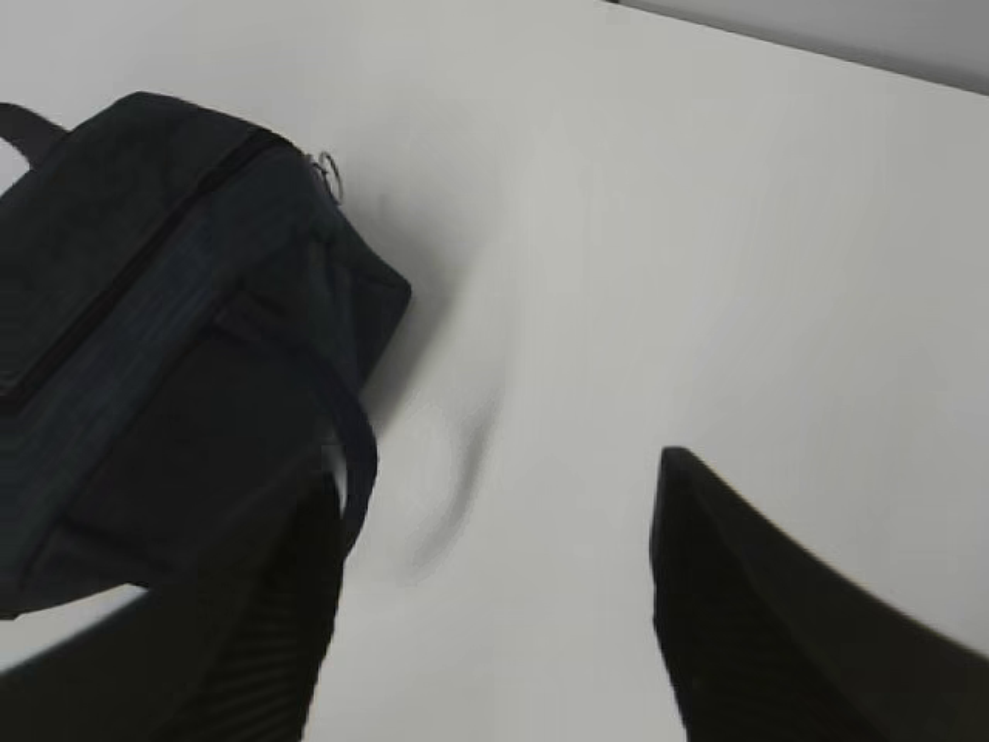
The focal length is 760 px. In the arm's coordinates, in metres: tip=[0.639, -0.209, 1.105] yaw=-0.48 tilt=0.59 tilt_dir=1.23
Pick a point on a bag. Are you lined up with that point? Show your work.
Bag: at (201, 316)
Where the gripper would land: (531, 472)
Gap right in the picture ≈ -0.124 m
Gap up in the picture ≈ 0.063 m
Picture right, in the arm's axes = (cos(yaw), sin(yaw)) = (cos(-0.48), sin(-0.48)) = (0.887, -0.462)
Picture up, in the arm's axes = (-sin(yaw), cos(yaw)) = (0.462, 0.887)
Move = gap right × picture right + gap up × picture up = -0.124 × (0.887, -0.462) + 0.063 × (0.462, 0.887) = (-0.081, 0.113) m
Goal = tip + move = (0.639, -0.209) + (-0.081, 0.113) = (0.558, -0.096) m
Distance to move = √((-0.081)² + 0.113²) = 0.139 m
Lined up (within 0.02 m)? 0.139 ≥ 0.02, so no
